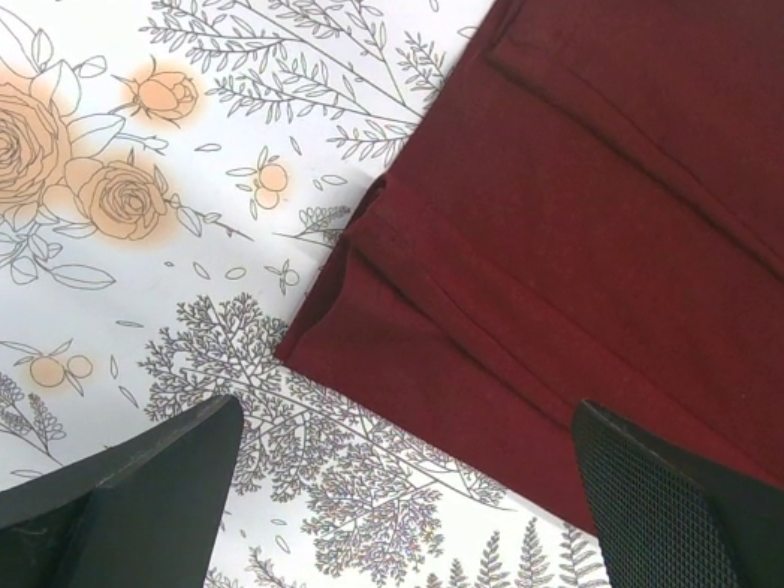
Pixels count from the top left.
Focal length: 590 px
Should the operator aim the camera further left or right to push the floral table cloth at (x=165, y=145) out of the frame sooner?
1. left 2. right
2
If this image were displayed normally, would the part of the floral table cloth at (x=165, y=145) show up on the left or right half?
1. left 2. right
1
